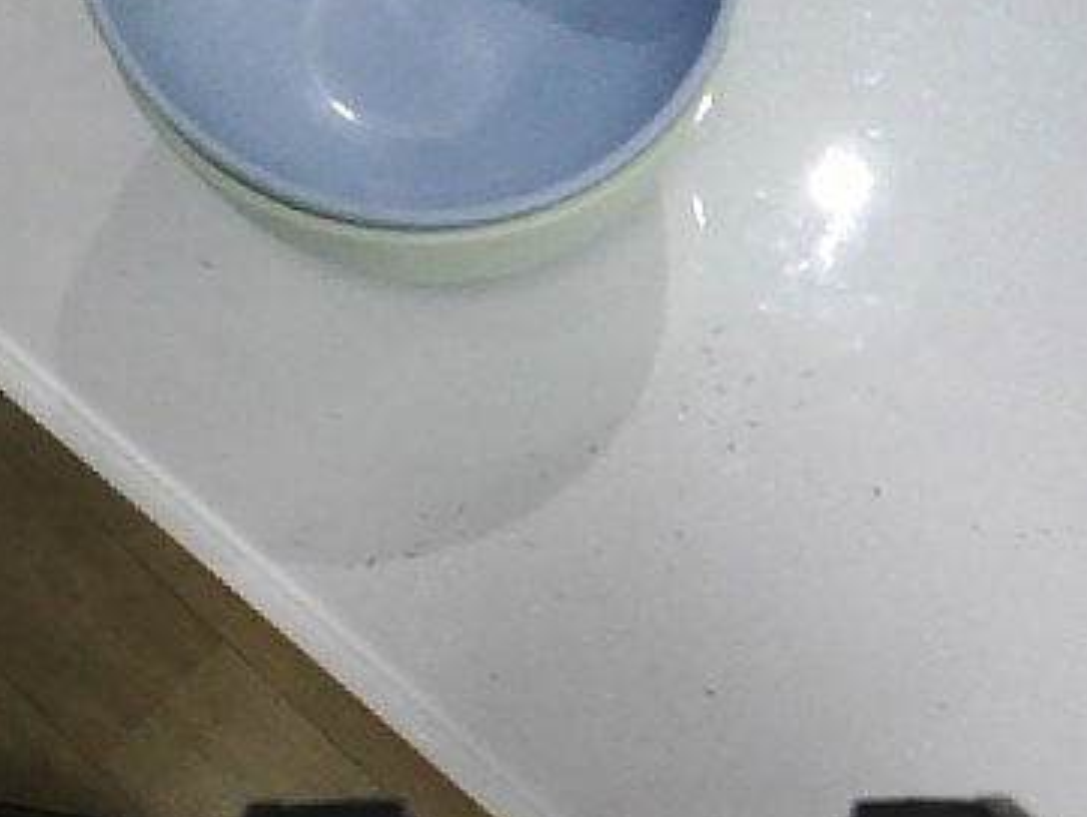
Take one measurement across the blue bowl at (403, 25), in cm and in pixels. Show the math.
Actual size: about 12.3 cm
Opposite edges: (100, 28), (722, 28)
Size in the image = 722 - 100 = 622 px
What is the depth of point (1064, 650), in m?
0.327
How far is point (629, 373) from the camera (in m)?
0.347
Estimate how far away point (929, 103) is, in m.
0.372
